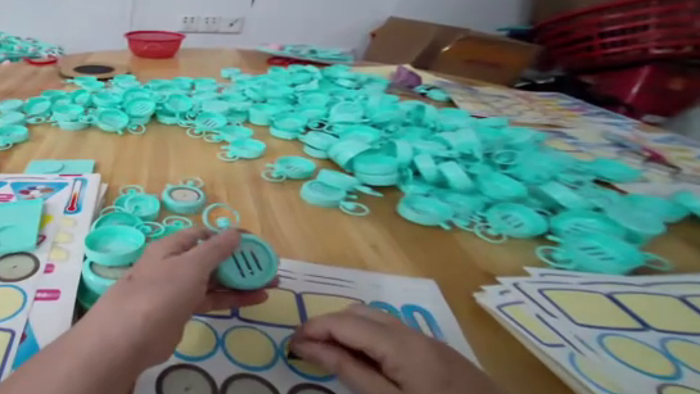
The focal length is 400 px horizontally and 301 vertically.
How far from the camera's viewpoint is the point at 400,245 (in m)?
0.47

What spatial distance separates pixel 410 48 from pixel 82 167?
139.3cm

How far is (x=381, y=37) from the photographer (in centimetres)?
175.0

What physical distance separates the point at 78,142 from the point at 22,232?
268mm

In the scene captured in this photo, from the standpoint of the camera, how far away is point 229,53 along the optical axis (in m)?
1.09

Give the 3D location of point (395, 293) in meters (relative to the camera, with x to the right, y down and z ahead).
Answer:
(0.029, 0.102, 0.395)

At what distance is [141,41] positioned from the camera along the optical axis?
35.66 inches

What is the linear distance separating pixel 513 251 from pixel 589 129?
1.782 feet

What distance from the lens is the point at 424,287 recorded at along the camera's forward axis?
415 millimetres

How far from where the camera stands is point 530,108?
101.2 cm

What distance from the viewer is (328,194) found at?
495 mm

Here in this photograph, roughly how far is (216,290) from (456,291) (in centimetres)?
21.3

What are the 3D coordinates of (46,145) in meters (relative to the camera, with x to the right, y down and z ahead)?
(-0.378, -0.085, 0.438)

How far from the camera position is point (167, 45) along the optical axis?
3.147ft

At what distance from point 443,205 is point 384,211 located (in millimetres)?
65

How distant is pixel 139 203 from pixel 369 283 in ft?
0.69

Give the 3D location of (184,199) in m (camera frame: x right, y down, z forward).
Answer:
(-0.157, 0.009, 0.410)

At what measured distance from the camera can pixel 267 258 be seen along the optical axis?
0.954 ft
